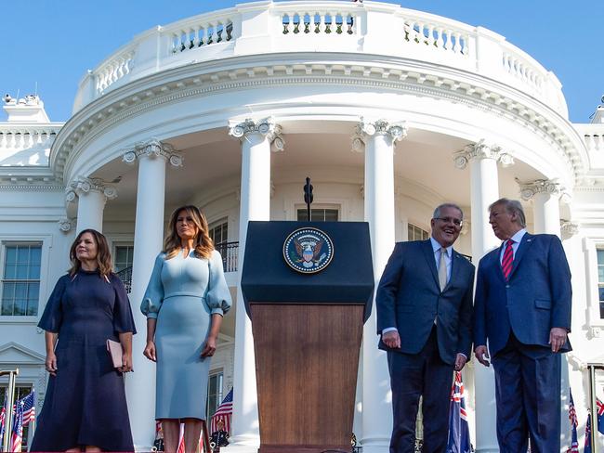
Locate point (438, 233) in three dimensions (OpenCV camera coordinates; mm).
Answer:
(1117, 57, 8617)

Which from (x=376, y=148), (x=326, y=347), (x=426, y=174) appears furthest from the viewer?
(x=426, y=174)

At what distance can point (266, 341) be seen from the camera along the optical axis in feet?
26.5

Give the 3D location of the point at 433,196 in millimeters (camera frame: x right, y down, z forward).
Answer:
(3363, -772, 26875)

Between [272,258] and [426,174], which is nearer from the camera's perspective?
[272,258]

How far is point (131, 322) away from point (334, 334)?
187 centimetres

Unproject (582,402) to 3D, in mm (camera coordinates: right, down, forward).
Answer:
(7041, 4426, 26406)

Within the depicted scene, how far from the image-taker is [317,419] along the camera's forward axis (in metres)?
7.94

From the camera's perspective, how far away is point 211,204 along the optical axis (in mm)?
26797

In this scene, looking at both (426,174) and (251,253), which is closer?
(251,253)

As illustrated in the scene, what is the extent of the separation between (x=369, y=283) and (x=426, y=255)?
727mm

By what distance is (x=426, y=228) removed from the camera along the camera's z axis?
2642 cm

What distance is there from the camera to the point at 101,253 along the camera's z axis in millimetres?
8828

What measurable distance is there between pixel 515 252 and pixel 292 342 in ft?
6.58

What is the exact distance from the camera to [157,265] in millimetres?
8688

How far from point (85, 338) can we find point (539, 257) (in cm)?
375

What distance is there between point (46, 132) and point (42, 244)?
3.34m

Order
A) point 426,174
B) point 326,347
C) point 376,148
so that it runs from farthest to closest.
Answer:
point 426,174 > point 376,148 > point 326,347

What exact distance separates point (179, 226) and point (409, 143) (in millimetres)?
15447

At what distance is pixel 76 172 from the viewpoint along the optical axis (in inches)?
1007

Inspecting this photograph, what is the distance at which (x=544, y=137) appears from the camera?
80.0 feet

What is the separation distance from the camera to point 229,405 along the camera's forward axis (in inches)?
884
